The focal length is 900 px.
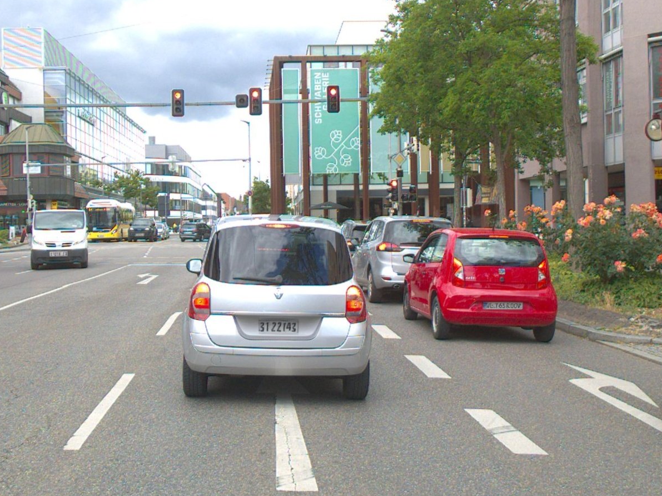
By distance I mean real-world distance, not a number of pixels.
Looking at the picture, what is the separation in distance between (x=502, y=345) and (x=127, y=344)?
4748mm

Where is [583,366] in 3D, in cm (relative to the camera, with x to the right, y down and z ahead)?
(279, 125, 1015)

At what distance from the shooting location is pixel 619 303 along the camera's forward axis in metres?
15.2

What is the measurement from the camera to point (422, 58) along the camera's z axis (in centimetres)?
2469

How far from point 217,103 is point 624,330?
25.0 m

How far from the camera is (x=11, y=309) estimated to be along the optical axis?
592 inches

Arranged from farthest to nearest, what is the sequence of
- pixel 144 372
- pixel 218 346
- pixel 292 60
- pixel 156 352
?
pixel 292 60, pixel 156 352, pixel 144 372, pixel 218 346

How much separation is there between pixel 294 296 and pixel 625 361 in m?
4.86

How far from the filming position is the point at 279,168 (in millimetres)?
65239

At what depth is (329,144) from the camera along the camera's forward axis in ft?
216

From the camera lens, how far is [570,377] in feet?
30.4

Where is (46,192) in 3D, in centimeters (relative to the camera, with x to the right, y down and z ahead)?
(-2296, -427, 7126)

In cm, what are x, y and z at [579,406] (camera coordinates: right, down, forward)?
(212, 129, 785)

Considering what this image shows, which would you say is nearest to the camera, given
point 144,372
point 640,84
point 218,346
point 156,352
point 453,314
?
point 218,346

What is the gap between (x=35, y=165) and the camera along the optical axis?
7132 cm

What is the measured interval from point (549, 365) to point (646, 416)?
8.74ft

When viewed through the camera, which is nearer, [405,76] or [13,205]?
[405,76]

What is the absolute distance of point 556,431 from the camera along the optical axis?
7.01m

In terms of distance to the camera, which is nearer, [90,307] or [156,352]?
[156,352]

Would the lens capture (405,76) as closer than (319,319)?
No

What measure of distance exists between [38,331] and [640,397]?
25.0 feet

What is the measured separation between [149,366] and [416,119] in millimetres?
18352

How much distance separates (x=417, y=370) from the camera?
944cm
